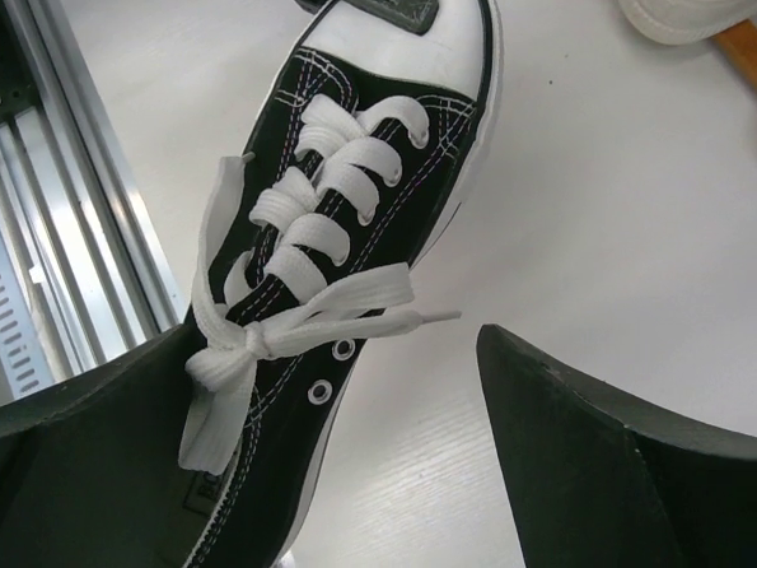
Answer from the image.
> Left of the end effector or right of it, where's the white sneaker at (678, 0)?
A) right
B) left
A
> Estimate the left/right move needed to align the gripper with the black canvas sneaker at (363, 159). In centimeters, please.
right 0.8 cm
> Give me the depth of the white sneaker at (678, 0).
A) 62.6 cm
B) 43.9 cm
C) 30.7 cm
C
